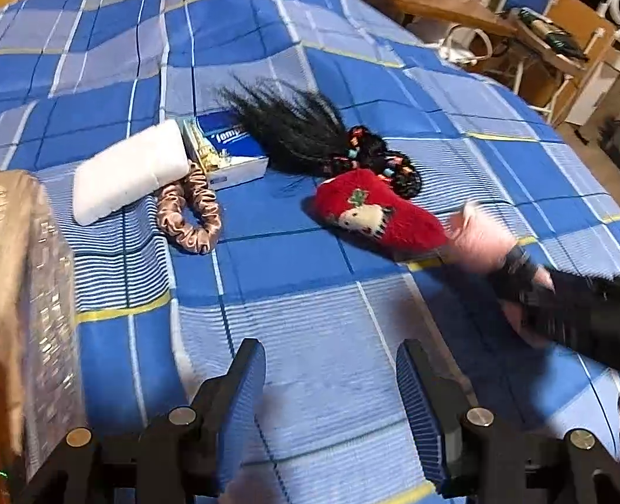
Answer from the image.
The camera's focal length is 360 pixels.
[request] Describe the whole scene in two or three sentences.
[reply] A dark two-fingered gripper reaches over a blue plaid cloth holding a few small items: a white roll-shaped object, a shiny scrunchie, a blue and white packet, a black hairpiece with colorful beads, and a red fuzzy item. On the right, a blurry pinkish object sits beside something dark, and furniture is visible in the upper right background.
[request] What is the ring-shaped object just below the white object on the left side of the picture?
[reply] A shiny pinkish-brown scrunchie
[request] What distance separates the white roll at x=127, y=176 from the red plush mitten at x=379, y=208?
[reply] 18.7 centimetres
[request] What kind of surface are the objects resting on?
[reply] They are resting on a blue plaid cloth with white, dark and yellow lines.
